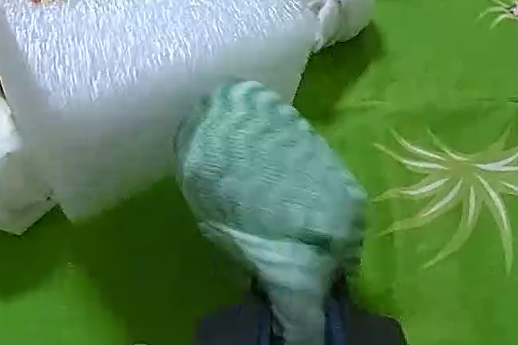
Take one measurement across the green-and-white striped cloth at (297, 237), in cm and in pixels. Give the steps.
Actual span: about 3.2 cm
Endpoints: (243, 266), (366, 201)
Apparent span = sqrt((366 - 243)^2 + (266 - 201)^2) = 139 px
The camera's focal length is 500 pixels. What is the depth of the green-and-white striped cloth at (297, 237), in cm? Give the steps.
Distance = focal length * actual span / apparent span = 500 * 3.2 / 139 = 11.5 cm
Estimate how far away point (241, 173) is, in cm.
11.1
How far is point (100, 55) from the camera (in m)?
0.116
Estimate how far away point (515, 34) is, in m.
0.209
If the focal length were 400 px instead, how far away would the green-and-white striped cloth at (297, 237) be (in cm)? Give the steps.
Distance = focal length * actual span / apparent span = 400 * 3.2 / 139 = 9.2 cm
